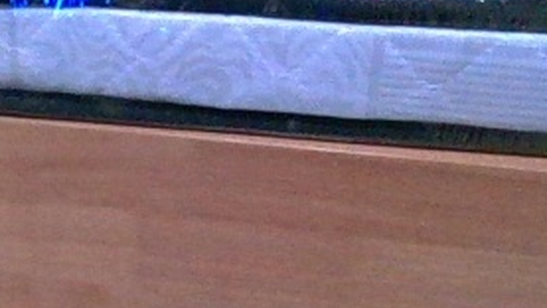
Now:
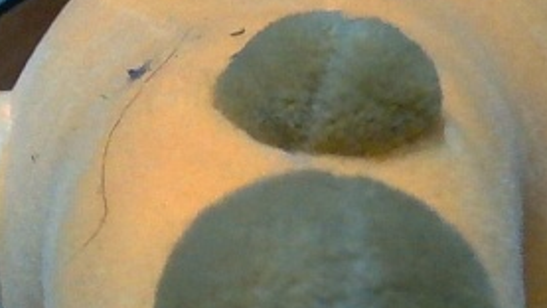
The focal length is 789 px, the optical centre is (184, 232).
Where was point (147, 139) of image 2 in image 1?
out of view
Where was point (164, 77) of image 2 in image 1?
out of view
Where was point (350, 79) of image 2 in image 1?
out of view
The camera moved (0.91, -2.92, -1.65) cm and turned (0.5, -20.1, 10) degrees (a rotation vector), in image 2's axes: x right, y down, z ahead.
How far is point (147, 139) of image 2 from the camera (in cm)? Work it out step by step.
Same point in image 1: out of view, so can't triangulate
Depth ≈ 7.3 cm
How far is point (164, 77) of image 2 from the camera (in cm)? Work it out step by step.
Same point in image 1: out of view, so can't triangulate
Depth ≈ 7.8 cm
